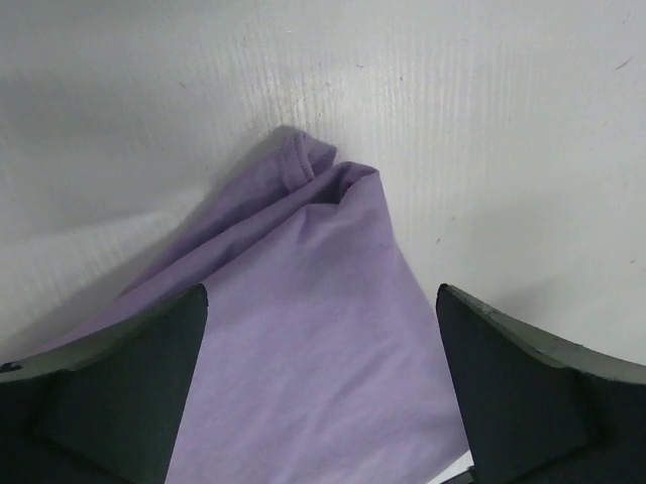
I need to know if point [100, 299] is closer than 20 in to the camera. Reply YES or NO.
YES
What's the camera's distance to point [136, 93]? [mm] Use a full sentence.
The range from the camera to point [136, 93] is 159 mm.
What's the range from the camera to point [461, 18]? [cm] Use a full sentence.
In this image, the depth of point [461, 18] is roughly 19.0 cm.
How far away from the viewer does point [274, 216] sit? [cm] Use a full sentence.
The camera is separated from point [274, 216] by 18.9 cm.
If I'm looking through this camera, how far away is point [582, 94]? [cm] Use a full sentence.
Relative to the camera, point [582, 94] sits at a depth of 23.5 cm.
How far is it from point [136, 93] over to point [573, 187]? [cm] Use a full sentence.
Going straight from point [136, 93] to point [573, 187] covers 26.7 cm.
